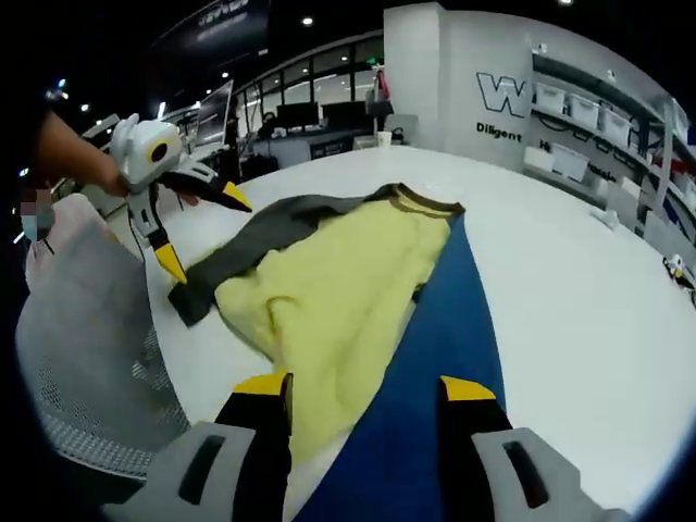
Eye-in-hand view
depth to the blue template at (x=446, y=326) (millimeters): 190
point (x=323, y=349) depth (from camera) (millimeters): 160
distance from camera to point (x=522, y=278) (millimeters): 241
